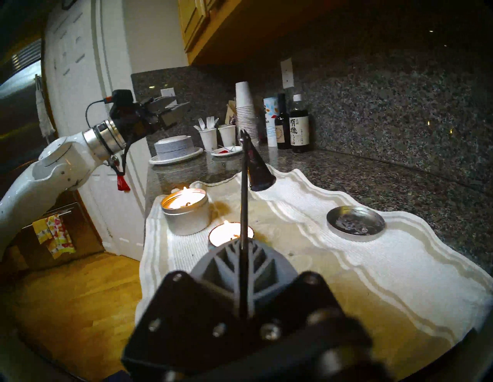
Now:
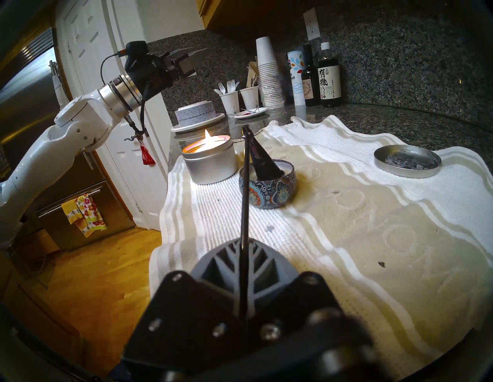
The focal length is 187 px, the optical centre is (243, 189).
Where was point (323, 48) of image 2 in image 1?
[295, 99]
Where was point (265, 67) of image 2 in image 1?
[242, 110]
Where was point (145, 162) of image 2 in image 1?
[120, 188]
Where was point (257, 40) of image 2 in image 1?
[237, 84]
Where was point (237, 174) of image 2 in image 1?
[211, 227]
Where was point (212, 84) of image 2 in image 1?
[192, 119]
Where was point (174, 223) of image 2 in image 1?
[153, 279]
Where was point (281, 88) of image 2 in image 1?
[257, 130]
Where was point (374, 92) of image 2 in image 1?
[338, 142]
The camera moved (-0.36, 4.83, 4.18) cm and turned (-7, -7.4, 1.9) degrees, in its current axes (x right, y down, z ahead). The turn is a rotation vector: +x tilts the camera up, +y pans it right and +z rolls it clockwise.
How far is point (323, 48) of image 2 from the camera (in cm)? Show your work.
Match in image 1: (295, 99)
Lens distortion: too large to triangulate
Depth by eye ≈ 51.9 cm
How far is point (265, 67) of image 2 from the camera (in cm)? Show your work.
Match in image 1: (242, 110)
Lens distortion: too large to triangulate
Depth by eye ≈ 74.9 cm
